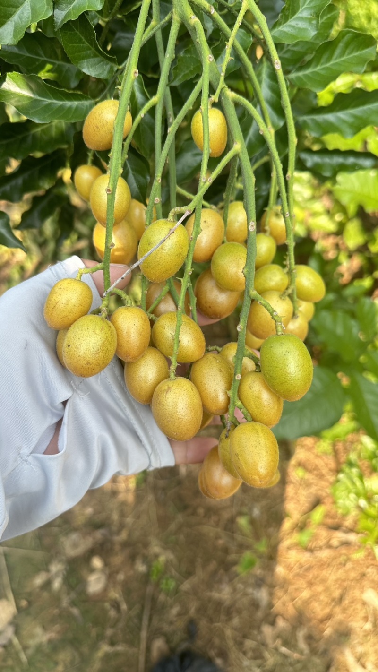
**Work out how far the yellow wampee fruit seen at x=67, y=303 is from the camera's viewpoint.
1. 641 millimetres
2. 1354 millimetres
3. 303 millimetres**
3

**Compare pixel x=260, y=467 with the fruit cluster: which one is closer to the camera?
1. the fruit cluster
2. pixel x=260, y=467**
2

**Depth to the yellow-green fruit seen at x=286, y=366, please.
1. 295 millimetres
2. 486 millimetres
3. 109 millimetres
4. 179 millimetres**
1

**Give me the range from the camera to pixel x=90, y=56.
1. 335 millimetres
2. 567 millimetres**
1

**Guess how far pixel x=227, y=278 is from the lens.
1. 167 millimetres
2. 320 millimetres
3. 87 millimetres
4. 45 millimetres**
2

